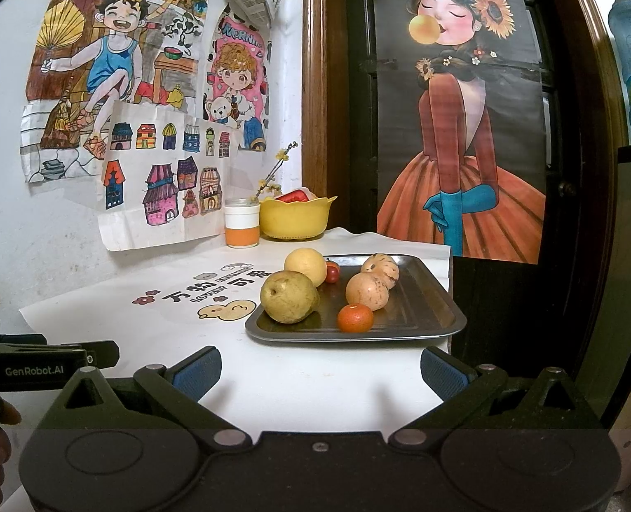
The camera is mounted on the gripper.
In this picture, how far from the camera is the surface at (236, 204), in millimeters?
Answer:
Close to 670 mm.
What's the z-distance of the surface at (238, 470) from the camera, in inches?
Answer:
1.7 in, roughly.
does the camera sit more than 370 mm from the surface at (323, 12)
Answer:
Yep
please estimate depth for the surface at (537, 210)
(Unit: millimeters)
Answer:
I'd estimate 839 mm.
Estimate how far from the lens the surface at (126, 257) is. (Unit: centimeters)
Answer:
Close to 46.5 cm.
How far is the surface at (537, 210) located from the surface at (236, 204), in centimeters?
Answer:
My estimate is 94.2 cm.
